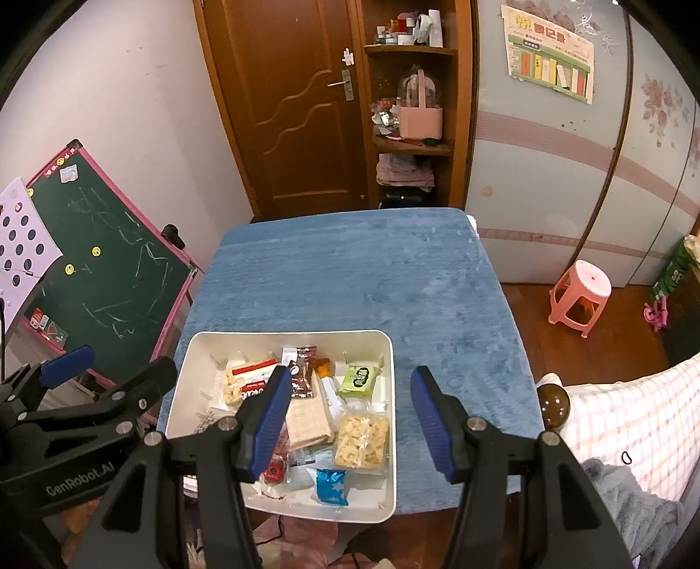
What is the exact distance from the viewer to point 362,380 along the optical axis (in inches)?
14.41

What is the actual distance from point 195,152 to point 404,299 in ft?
4.472

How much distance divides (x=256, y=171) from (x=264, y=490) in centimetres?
179.2

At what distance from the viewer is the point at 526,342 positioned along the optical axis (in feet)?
3.640

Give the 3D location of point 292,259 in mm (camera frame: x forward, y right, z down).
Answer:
(592, -132, -96)

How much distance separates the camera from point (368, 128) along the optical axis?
1305 millimetres

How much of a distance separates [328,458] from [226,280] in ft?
1.483

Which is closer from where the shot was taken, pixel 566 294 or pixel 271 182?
pixel 566 294

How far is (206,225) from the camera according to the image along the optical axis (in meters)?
1.299

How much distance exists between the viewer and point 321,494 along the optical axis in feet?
0.878

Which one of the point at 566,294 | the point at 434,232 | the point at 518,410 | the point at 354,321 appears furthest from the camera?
the point at 566,294

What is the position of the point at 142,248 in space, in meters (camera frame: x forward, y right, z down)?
(0.642, -0.655, -0.167)

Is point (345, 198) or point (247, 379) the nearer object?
point (247, 379)

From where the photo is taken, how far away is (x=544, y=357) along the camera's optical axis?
1041 millimetres

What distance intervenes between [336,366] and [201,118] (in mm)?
1523

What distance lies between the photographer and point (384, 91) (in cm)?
110.0

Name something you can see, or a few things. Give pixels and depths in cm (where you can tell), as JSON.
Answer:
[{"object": "blue pack", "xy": [331, 486], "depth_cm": 26.7}, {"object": "cracker pack", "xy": [309, 418], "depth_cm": 31.7}, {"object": "green pack", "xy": [360, 379], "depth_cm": 36.8}, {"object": "white bin", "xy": [390, 394]}, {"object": "pink stool", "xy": [580, 293], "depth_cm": 92.8}, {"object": "blue-covered table", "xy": [350, 272], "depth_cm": 54.7}]

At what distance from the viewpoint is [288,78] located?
42.33 inches
